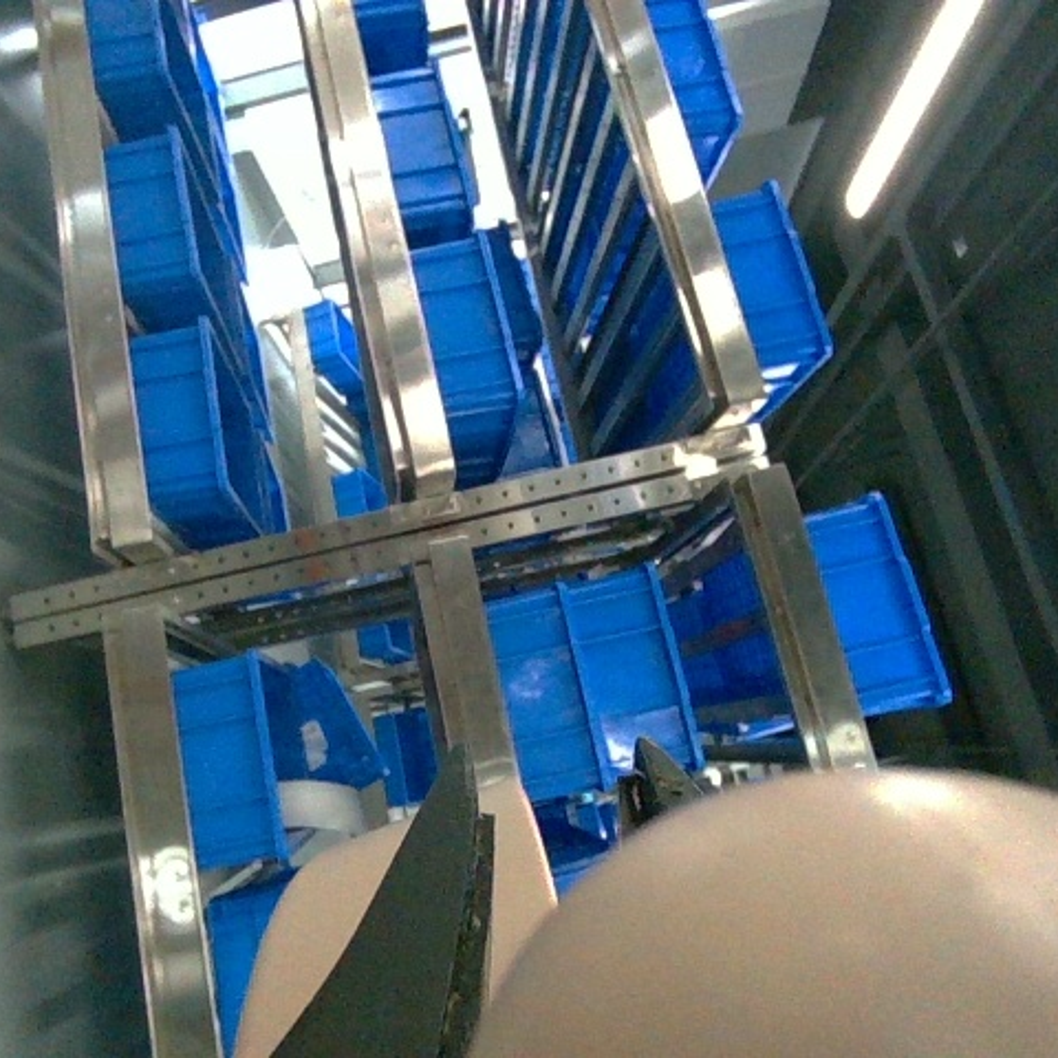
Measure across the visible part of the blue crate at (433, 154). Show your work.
Actual size ≈ 14.9 cm
Opposite edges: (391, 164), (464, 147)
Size in pixels = √((464 - 391)² + (164 - 147)²) = 75 px
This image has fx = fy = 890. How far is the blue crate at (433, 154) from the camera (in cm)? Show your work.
Depth = focal length × actual size / size in pixels = 890 × 14.9 / 75 = 176.8 cm
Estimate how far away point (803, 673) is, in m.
1.42
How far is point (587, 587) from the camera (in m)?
1.52
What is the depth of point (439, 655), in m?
1.47
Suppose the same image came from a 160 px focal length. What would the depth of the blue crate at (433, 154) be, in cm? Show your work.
Depth = focal length × actual size / size in pixels = 160 × 14.9 / 75 = 31.8 cm
